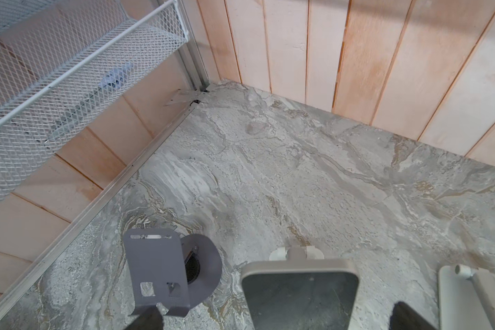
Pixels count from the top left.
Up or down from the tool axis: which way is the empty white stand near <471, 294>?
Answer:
down
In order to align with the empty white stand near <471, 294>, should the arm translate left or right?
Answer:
right
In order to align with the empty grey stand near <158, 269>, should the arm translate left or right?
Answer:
left
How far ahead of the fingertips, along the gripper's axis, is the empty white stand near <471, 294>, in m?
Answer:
0.110
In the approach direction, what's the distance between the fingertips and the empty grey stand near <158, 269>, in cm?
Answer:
11.0
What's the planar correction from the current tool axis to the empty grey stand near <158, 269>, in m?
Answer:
left 0.114; down 0.083
